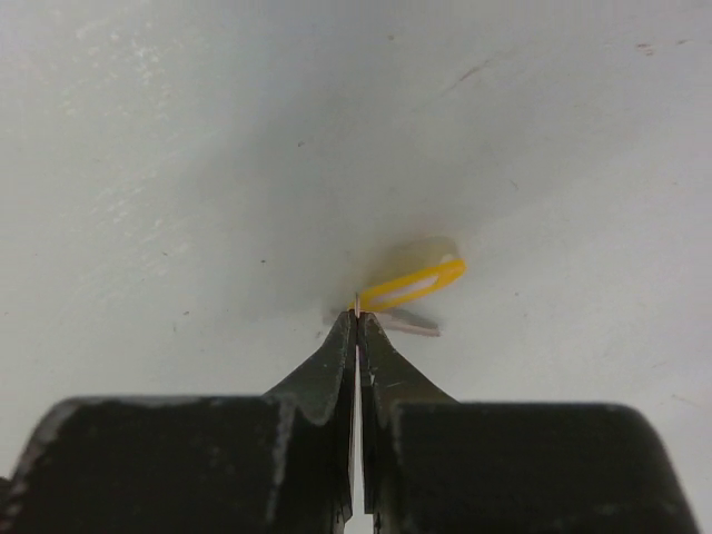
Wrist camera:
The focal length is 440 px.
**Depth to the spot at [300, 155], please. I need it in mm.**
133mm

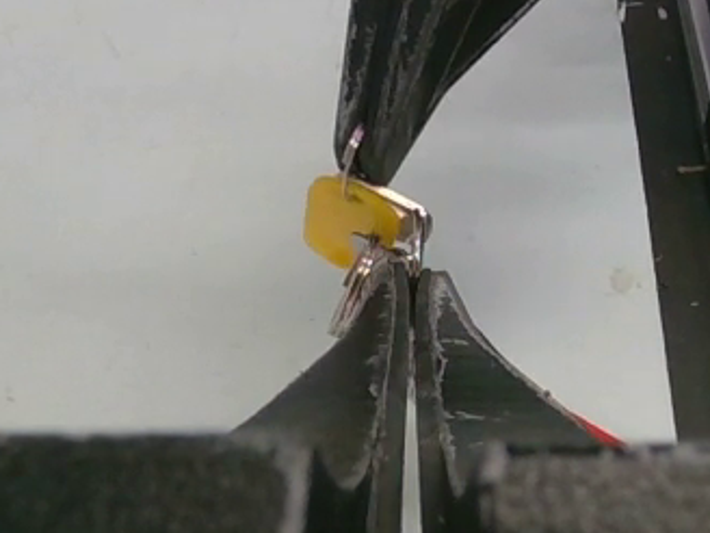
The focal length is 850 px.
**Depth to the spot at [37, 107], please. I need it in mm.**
493mm

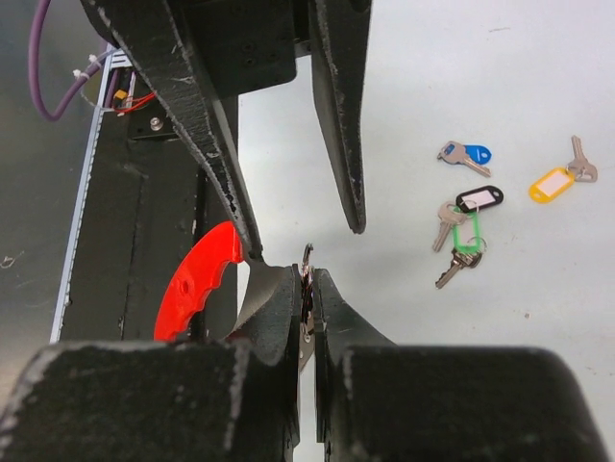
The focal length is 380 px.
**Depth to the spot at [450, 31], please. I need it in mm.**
444mm

